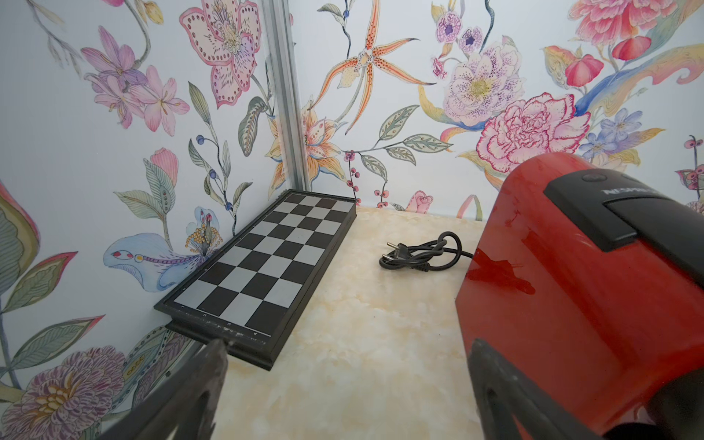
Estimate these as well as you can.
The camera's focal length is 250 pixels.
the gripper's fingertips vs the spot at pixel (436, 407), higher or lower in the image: Higher.
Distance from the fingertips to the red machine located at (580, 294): 5 inches.
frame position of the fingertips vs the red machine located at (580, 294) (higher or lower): Lower.
